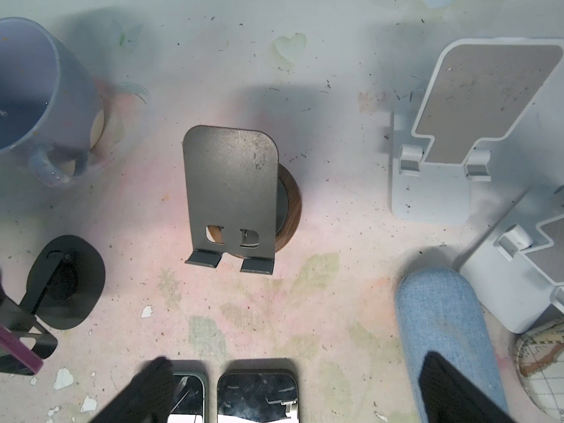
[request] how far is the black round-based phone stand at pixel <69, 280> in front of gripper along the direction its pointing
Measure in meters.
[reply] Estimated 0.16 m.
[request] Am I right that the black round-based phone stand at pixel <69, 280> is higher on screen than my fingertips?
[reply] Yes.
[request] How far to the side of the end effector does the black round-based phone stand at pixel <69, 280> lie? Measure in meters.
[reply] Something like 0.22 m to the left.
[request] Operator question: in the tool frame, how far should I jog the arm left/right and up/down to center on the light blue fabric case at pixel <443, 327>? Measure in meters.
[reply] Shift 0.12 m to the right and 0.08 m down.
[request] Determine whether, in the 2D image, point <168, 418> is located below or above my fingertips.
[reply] Point <168, 418> appears below the fingertips in the 2D image.
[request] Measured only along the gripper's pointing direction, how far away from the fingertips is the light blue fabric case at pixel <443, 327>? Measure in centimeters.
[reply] 9 cm more.
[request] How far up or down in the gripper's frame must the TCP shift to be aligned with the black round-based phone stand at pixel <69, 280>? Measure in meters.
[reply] It's 0.10 m down.
